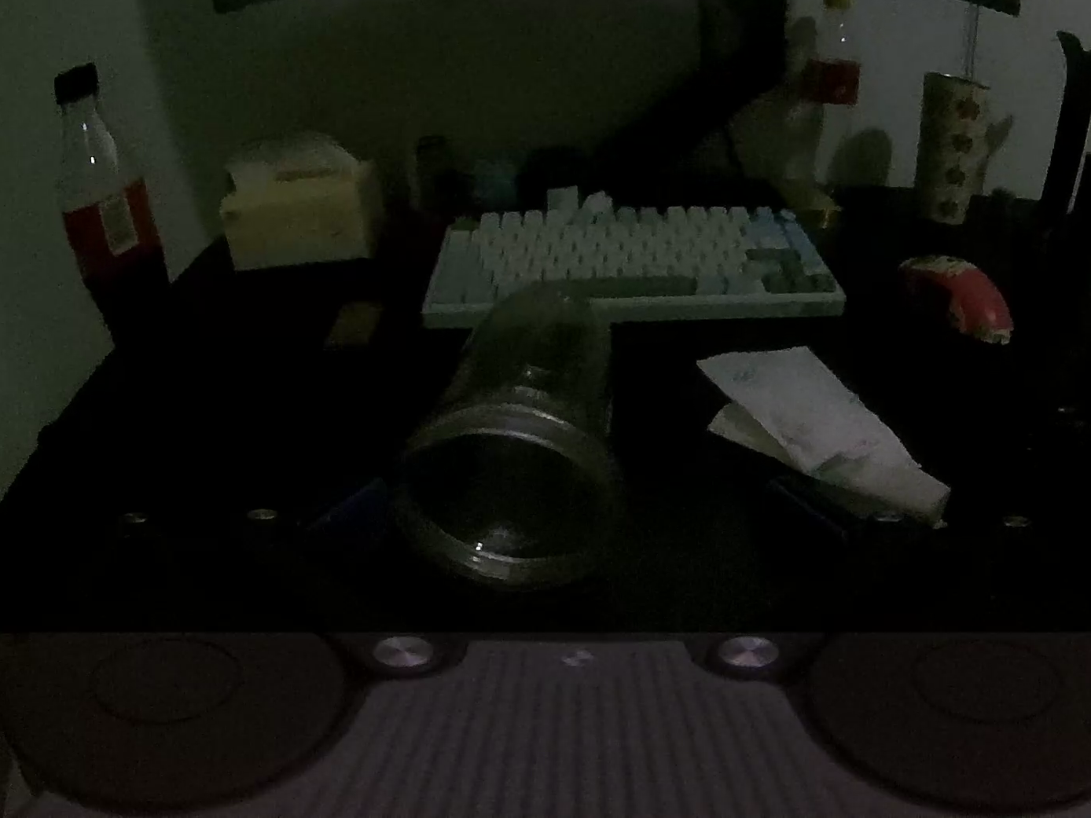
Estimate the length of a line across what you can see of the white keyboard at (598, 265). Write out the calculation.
Actual span ≈ 29.9 cm
Endpoints: (434, 271), (820, 258)
Span in pixels = √((820 - 434)² + (271 - 258)²) = 386 px
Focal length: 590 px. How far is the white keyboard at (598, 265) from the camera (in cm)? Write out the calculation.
Distance from the camera = focal length · actual span / span in pixels = 590 · 29.9 / 386 = 45.7 cm
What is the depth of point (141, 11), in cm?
49.1
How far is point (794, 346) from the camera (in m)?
0.377
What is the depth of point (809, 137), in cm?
63.3
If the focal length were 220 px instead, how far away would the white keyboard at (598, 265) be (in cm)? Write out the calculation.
Distance from the camera = focal length · actual span / span in pixels = 220 · 29.9 / 386 = 17.0 cm
